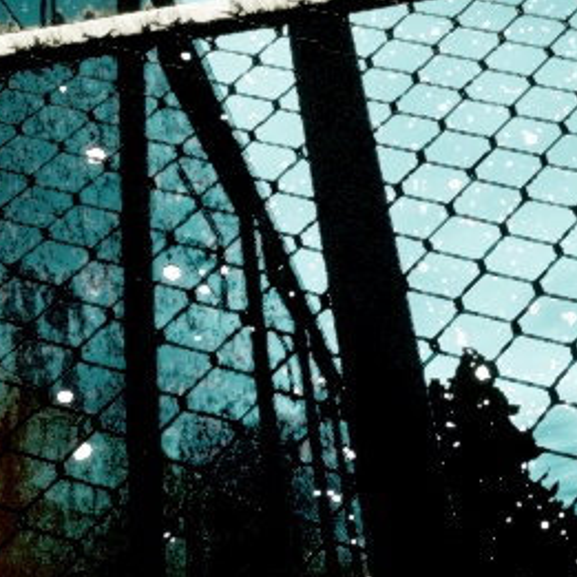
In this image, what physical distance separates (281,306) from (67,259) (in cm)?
2049

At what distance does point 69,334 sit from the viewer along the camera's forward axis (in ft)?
34.7

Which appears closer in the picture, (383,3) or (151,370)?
(383,3)

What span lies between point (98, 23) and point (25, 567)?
25.8ft

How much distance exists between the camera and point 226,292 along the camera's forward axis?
2105cm

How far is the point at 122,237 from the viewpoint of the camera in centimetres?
1338

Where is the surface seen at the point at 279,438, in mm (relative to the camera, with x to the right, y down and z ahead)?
(-57, 4505, 21772)

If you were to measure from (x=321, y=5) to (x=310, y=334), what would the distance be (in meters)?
34.1

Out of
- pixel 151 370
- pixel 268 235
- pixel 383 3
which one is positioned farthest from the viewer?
pixel 268 235

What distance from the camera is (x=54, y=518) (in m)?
9.18

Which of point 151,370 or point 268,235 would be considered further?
point 268,235

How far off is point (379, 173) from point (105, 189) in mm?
11799

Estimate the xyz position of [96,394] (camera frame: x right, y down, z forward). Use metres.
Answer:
(-2.63, 1.53, 11.02)

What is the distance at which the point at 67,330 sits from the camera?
415 inches

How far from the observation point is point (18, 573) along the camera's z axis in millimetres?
8250

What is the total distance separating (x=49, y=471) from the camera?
9.30 metres

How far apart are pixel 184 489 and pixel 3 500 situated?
605cm

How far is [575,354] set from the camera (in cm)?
122

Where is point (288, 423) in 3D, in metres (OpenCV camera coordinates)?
(0.25, 5.02, 26.99)

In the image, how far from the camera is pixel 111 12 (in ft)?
50.6

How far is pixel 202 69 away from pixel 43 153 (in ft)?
28.6

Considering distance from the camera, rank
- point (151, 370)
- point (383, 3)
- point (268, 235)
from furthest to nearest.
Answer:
point (268, 235), point (151, 370), point (383, 3)
